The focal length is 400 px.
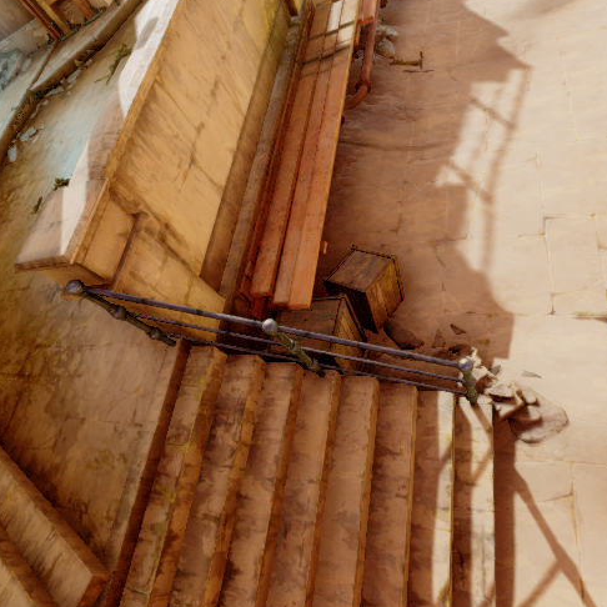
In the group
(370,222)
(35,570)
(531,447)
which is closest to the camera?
(35,570)

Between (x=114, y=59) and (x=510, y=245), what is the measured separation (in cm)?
659

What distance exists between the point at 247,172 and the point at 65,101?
488cm

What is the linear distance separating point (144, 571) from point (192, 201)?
9.57ft

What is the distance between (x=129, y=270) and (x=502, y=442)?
3309 millimetres

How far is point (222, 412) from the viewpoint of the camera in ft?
10.5

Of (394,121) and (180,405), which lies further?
(394,121)

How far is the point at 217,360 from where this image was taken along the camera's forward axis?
10.9 ft

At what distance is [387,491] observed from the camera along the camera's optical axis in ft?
10.0

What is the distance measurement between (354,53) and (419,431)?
698 cm

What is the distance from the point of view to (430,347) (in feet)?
13.7

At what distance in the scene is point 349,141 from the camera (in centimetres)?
646

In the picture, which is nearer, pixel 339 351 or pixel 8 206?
pixel 339 351

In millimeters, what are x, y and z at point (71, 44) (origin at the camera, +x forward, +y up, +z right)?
(7946, 4826, -4365)

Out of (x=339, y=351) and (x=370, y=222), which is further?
(x=370, y=222)

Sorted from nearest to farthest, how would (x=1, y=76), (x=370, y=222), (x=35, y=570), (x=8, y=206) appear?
(x=35, y=570) < (x=370, y=222) < (x=8, y=206) < (x=1, y=76)

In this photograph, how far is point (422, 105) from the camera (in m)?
7.05

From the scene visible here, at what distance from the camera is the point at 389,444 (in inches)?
127

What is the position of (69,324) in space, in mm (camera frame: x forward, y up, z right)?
(4077, -226, -2418)

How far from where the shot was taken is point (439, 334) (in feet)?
13.8

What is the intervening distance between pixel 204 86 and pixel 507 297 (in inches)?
143

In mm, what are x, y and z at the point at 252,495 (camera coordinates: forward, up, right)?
(2930, -1476, -388)

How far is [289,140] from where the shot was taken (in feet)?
15.9
